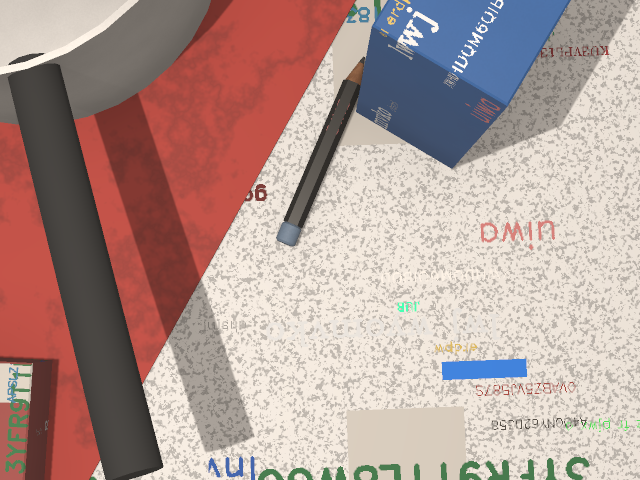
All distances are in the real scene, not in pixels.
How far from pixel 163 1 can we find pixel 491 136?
0.184 metres

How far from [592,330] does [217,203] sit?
0.200 m

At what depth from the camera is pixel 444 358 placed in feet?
1.747

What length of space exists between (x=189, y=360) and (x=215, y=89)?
13.8cm

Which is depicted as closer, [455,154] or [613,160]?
[455,154]

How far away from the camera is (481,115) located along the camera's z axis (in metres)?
0.413

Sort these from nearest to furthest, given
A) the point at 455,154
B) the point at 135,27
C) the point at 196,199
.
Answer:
the point at 135,27
the point at 455,154
the point at 196,199

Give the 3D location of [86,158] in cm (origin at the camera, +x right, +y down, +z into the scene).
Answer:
(-11.9, -4.1, 53.8)

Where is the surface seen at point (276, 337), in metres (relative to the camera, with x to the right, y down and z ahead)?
(-0.022, 0.049, 0.533)

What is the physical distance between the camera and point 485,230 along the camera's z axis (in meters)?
0.537

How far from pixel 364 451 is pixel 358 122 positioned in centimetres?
16.6

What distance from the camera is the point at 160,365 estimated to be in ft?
1.744

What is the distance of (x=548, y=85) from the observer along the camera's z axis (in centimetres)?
54.3

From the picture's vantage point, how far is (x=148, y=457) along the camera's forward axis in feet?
1.268

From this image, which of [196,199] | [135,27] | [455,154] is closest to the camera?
[135,27]

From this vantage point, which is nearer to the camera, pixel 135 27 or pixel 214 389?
pixel 135 27

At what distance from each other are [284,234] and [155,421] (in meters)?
0.114

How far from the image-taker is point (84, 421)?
0.527m

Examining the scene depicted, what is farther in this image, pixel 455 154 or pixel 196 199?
pixel 196 199

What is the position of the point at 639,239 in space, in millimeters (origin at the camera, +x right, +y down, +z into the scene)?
(162, 0, 537)

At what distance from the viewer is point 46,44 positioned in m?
0.538

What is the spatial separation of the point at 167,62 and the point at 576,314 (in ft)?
0.794

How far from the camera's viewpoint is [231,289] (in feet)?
1.754
